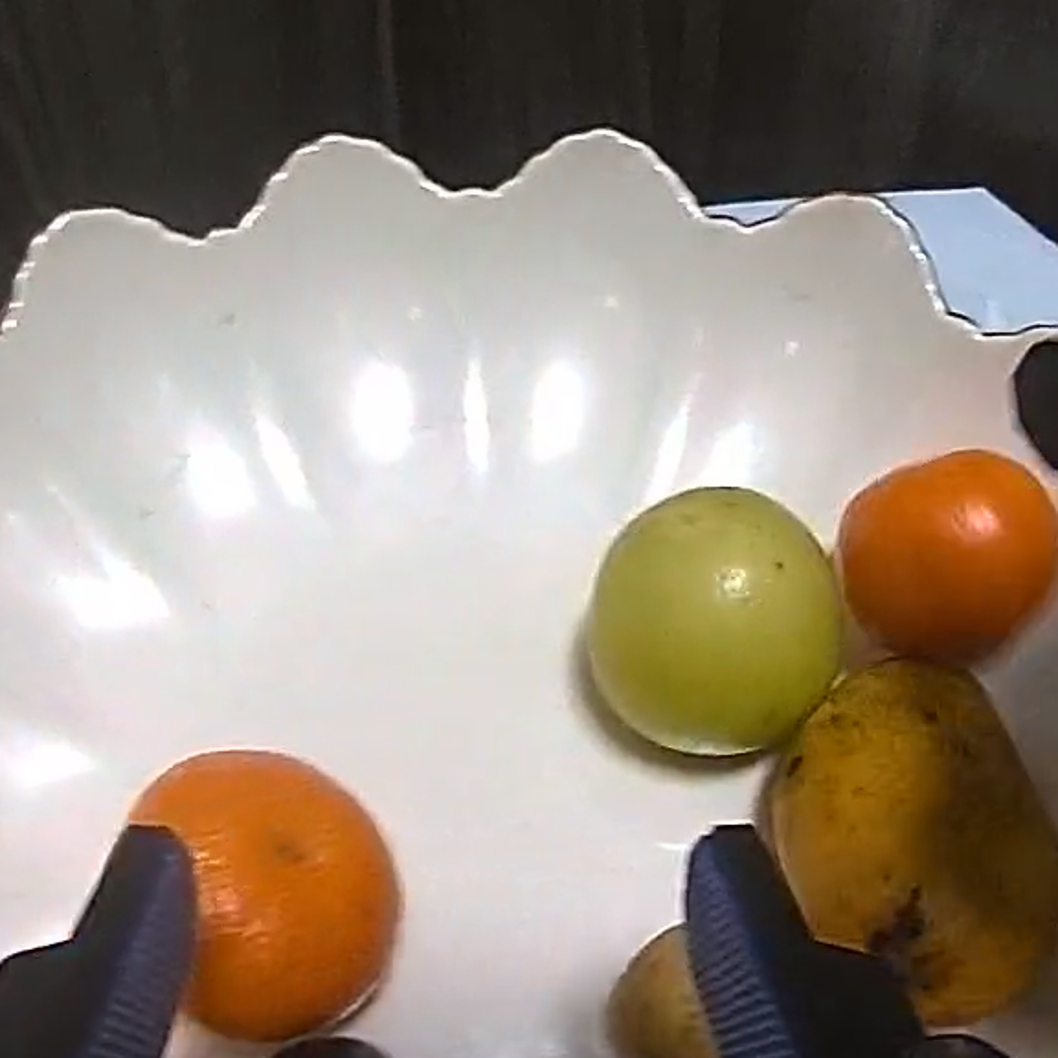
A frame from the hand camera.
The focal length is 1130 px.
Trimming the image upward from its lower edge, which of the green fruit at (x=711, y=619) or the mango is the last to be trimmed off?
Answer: the green fruit
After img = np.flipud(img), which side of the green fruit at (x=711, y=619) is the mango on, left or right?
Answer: right
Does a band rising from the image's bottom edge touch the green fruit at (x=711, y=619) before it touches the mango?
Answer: no
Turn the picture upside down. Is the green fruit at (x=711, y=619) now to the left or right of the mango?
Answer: right
